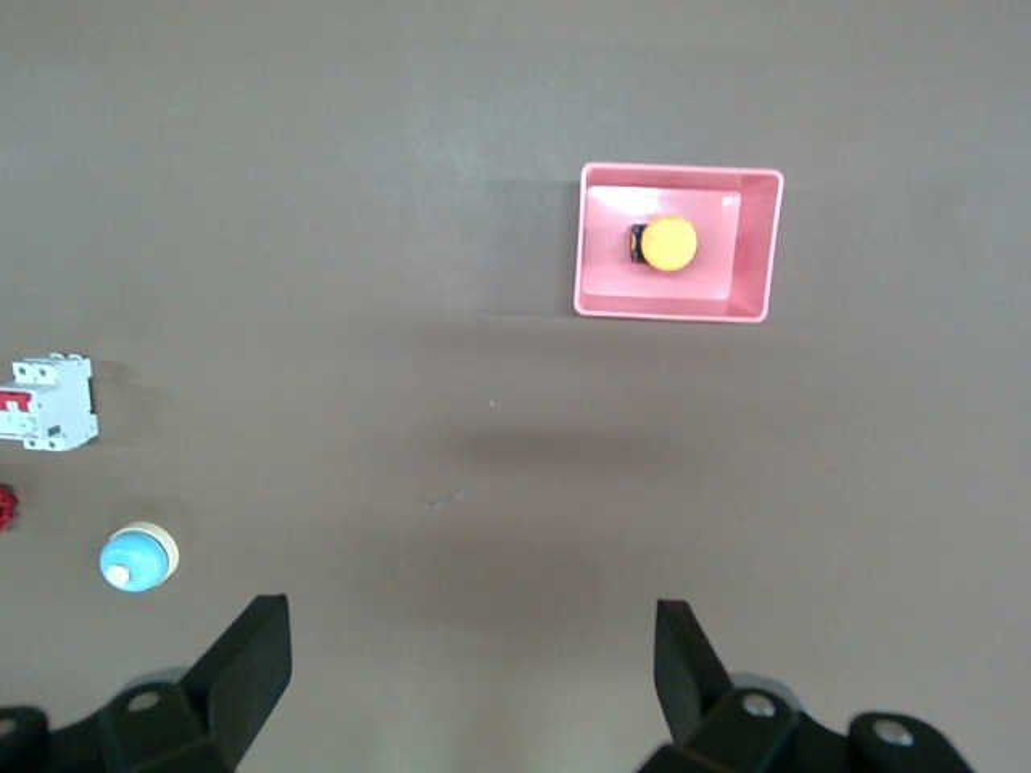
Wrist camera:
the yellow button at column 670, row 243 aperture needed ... 40 millimetres
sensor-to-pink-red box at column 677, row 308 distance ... 504 millimetres
